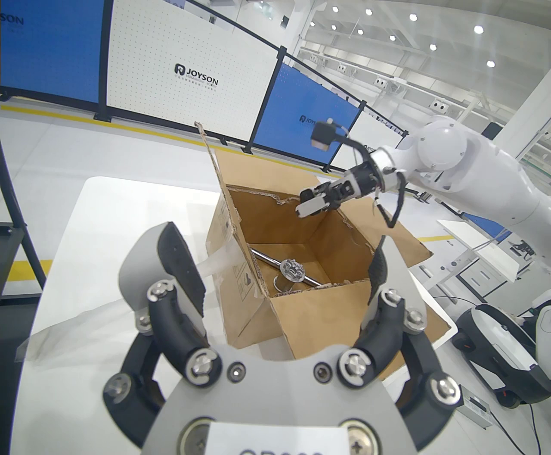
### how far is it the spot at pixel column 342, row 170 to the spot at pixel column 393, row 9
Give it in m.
3.87

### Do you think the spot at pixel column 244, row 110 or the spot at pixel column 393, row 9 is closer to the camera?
spot at pixel column 244, row 110

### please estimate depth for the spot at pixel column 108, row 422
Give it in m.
0.21

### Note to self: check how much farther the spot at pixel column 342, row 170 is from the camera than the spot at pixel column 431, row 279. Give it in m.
2.01

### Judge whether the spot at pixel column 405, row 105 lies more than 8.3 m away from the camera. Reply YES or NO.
NO

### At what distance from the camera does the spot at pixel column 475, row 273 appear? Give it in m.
2.21

